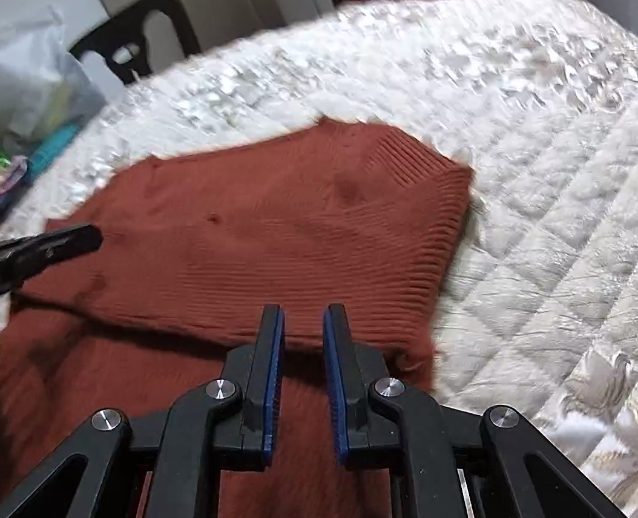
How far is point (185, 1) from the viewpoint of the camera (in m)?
0.920

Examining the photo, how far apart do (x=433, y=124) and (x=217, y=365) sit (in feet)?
0.684

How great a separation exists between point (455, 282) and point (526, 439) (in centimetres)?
10.7

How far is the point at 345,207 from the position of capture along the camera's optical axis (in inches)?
8.08

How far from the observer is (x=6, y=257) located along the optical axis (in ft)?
0.464

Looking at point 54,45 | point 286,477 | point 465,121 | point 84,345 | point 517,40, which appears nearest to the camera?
point 286,477

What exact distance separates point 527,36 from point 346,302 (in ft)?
1.153

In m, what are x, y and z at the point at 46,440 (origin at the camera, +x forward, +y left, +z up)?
(0.161, 0.161, -0.116)

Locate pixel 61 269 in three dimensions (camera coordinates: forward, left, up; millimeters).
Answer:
(258, 214, -14)

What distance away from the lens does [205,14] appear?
37.53 inches

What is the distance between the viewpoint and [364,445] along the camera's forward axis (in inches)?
2.80

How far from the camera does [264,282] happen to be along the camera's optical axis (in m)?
0.183

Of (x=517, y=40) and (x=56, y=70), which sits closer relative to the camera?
(x=517, y=40)

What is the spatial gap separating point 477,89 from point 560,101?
0.070 meters

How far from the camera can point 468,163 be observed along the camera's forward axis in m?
0.209

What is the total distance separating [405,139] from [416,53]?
0.571ft

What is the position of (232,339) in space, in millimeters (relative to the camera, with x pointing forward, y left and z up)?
(165, 39, -37)

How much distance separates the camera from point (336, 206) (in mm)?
209

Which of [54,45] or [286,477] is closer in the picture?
[286,477]

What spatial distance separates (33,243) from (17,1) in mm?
1141

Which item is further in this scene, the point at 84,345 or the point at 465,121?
the point at 465,121

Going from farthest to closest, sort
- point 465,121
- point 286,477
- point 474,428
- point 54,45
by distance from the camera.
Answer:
point 54,45, point 465,121, point 286,477, point 474,428

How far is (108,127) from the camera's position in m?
0.522
